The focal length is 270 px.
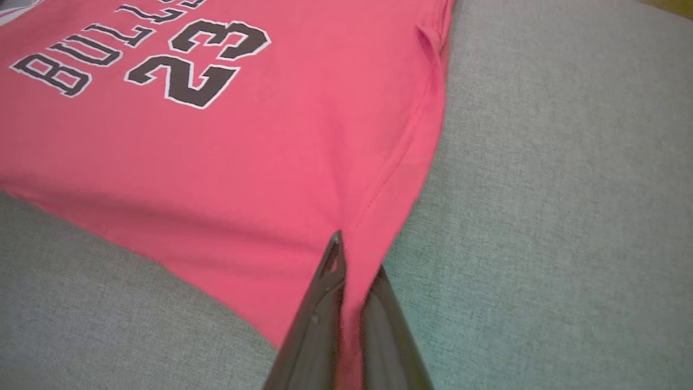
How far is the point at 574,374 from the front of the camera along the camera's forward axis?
0.474ft

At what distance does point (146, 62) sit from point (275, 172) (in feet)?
0.47

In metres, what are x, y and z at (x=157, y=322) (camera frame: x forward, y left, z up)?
(0.165, 0.119, -0.067)

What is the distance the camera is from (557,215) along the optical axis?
17.1 cm

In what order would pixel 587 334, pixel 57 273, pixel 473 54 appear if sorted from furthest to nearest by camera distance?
pixel 473 54 → pixel 57 273 → pixel 587 334

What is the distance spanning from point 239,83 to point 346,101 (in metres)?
0.08

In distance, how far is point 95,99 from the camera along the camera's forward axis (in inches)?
7.04

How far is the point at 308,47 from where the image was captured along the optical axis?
0.649 feet

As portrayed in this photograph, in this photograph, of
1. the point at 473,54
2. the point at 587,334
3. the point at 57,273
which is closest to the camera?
the point at 587,334

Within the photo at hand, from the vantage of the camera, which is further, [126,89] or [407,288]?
[126,89]

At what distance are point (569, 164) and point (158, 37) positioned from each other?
324 mm

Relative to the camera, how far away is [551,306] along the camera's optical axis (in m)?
0.15

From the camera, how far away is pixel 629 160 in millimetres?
186

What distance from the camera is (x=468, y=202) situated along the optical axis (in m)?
0.17

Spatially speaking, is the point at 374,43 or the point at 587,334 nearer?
the point at 587,334

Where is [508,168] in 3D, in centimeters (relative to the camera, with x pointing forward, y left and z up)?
(18.2, -11.1, 3.3)

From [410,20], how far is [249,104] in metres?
0.14

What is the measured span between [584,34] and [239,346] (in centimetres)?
38.8

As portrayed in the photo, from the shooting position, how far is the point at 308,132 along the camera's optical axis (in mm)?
171

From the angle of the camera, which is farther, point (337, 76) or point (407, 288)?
point (337, 76)

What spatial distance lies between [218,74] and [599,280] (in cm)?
28.7

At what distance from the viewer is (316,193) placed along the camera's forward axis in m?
0.15

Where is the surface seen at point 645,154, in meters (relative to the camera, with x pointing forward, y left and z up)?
(0.188, -0.223, 0.046)
